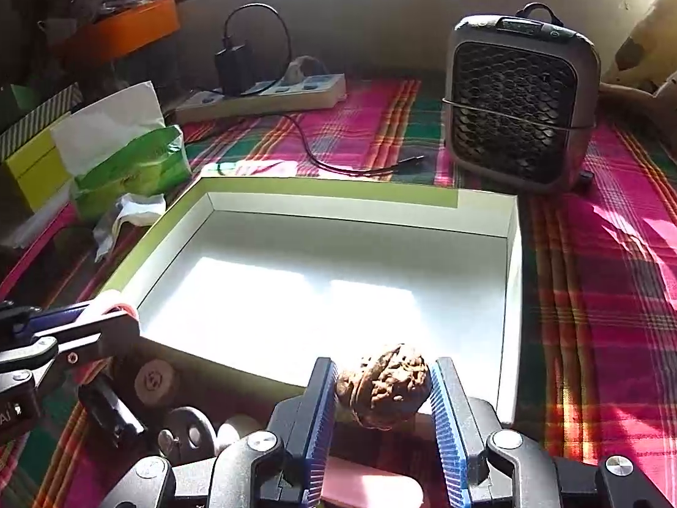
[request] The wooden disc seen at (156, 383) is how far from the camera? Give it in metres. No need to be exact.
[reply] 0.17 metres
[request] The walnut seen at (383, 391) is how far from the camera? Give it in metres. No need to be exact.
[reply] 0.11 metres
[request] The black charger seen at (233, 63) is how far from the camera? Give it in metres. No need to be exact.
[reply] 0.43 metres
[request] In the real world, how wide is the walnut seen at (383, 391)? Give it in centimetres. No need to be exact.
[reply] 3 centimetres
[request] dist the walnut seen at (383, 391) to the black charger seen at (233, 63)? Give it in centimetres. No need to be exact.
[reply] 50 centimetres
